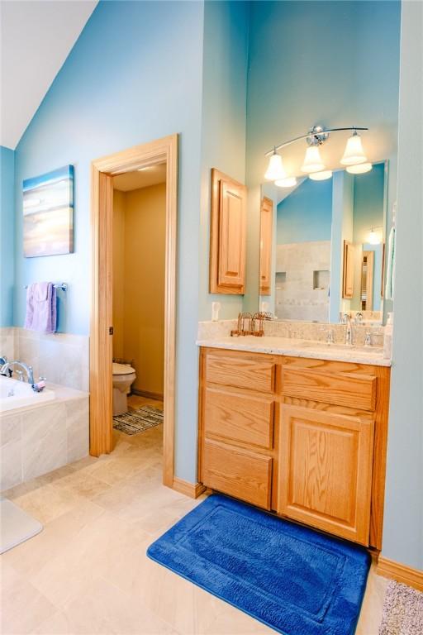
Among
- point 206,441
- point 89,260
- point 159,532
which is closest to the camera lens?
point 159,532

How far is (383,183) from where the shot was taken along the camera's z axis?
2055 mm

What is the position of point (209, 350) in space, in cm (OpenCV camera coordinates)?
(-1, 19, 208)

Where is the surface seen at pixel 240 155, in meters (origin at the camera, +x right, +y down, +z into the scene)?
(0.20, -1.14, 2.48)

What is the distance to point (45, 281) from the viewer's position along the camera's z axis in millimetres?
2988

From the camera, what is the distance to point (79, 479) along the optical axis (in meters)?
2.33

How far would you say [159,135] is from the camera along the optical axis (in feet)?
7.22

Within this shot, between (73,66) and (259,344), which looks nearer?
(259,344)

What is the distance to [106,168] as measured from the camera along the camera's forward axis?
2473 millimetres

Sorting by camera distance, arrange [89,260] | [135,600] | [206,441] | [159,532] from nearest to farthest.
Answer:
[135,600]
[159,532]
[206,441]
[89,260]

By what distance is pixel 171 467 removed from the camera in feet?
7.31

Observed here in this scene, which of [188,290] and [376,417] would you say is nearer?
[376,417]

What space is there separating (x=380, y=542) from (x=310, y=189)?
2.02 m

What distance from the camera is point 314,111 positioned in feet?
7.39

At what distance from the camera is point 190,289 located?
2.12 meters

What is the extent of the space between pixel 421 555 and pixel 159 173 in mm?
3674

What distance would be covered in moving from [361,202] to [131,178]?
263 cm

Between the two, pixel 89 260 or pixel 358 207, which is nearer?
pixel 358 207

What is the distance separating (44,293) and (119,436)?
1361 mm

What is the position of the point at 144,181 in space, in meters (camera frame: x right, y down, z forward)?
(-0.76, -1.56, 4.01)

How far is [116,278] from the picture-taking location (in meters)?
4.47

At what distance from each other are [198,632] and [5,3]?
3741 millimetres

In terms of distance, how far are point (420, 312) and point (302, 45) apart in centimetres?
197
